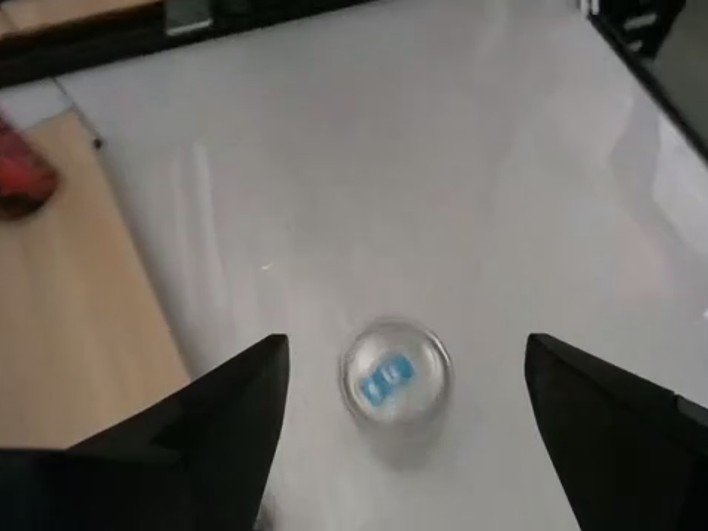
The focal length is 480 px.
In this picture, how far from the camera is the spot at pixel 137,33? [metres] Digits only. 0.552
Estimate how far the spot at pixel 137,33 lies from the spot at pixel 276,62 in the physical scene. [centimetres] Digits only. 17.5
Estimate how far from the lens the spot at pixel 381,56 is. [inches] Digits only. 20.1
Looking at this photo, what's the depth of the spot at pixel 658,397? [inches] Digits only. 2.8
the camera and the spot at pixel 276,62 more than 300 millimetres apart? yes
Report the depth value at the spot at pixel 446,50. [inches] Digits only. 19.9
